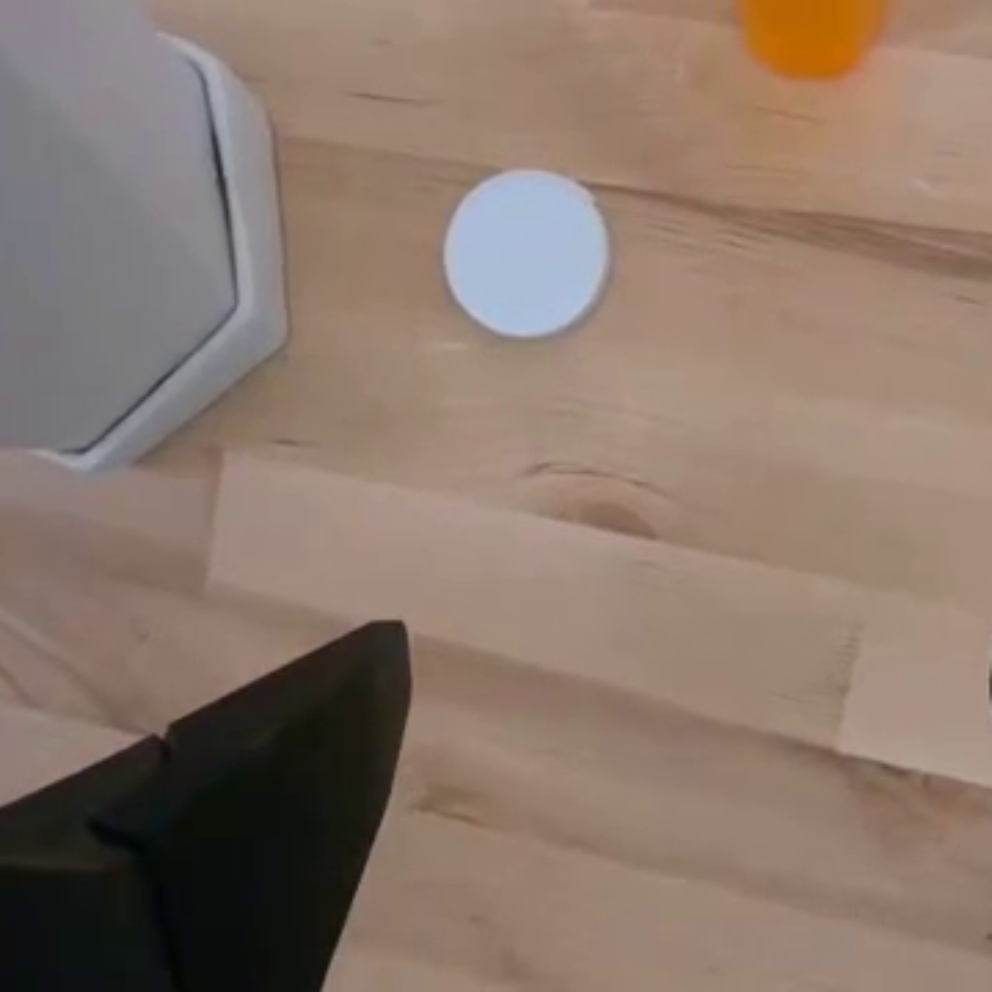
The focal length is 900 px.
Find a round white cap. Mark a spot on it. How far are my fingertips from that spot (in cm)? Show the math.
Where the fingertips would meet: at (715, 654), depth ≈ 10.9 cm
Round white cap: at (527, 243), depth ≈ 24.5 cm
Ahead = object depth - fingertip depth = 24.5 - 10.9 = 13.6 cm
Right of the fingertips ≈ -3.8 cm
Down from the fingertips ≈ -8.9 cm
Straight-line distance = sqrt(ahead^2 + right^2 + down^2) = sqrt(13.6^2 + (-3.8)^2 + (-8.9)^2) = 16.7 cm
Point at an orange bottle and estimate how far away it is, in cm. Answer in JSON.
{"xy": [814, 45], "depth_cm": 21.8}
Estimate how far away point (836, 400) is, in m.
0.238
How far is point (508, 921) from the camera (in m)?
0.261
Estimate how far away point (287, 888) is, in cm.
7.7
